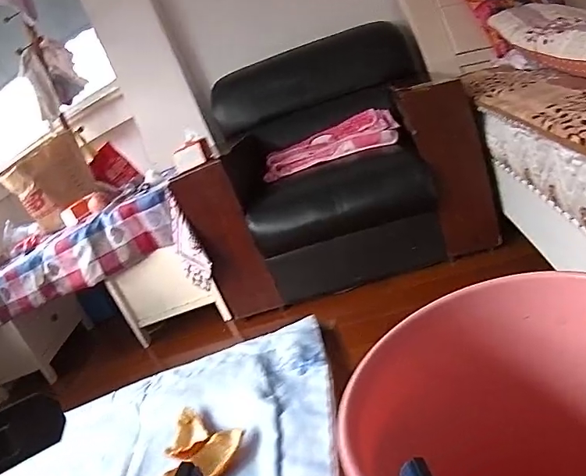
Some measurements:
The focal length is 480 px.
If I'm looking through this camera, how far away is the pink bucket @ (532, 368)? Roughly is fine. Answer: 32 cm
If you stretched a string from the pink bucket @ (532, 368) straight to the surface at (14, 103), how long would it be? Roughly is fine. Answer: 264 cm
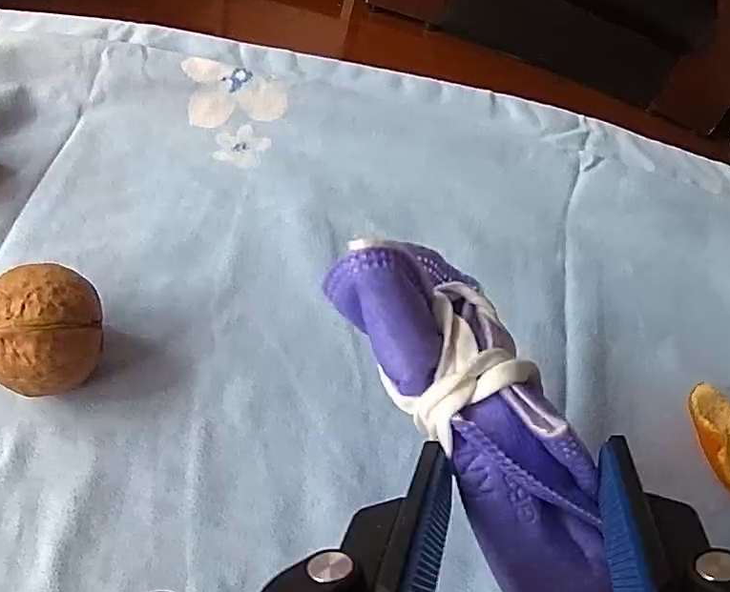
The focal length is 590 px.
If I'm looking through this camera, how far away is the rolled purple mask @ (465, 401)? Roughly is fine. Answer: 12 cm
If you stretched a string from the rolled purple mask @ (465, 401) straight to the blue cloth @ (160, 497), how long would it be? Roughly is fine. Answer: 9 cm
